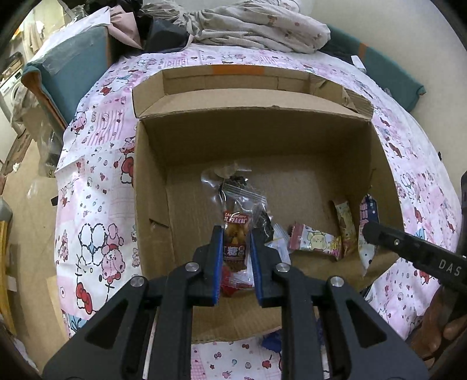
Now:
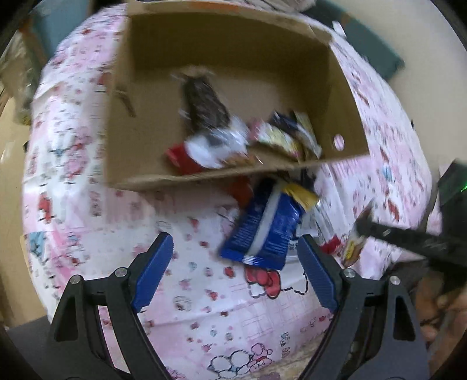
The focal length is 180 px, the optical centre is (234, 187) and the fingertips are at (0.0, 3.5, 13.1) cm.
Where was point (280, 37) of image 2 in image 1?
[321, 124]
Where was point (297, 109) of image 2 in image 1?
[337, 199]
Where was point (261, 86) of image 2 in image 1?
[299, 177]
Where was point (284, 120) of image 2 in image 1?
[325, 216]
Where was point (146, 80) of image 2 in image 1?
[177, 180]
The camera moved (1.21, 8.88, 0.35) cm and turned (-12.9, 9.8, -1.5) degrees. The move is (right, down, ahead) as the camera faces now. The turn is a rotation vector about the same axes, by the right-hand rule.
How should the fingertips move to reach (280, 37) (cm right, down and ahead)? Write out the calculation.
In image 1: (321, 124)
Lens distortion: too large to triangulate
Estimated depth: about 17.6 cm
Right of the camera: about 6.2 cm
Down from the camera: about -20.4 cm
From the fingertips = (right, down, depth) - fingertips = (6.2, -20.4, 17.6) - (0.0, 3.5, 13.1) = (6.2, -23.9, 4.5) cm
Is that point where the fingertips would close? no
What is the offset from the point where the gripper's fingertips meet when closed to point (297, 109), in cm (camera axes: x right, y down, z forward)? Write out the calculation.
In image 1: (337, 199)
Lens distortion: too large to triangulate
Estimated depth: about 26.7 cm
Right of the camera: about 10.4 cm
Down from the camera: about -12.9 cm
From the fingertips = (right, down, depth) - fingertips = (10.4, -12.9, 26.7) - (0.0, 3.5, 13.1) = (10.4, -16.4, 13.6) cm
Is that point where the fingertips would close? no
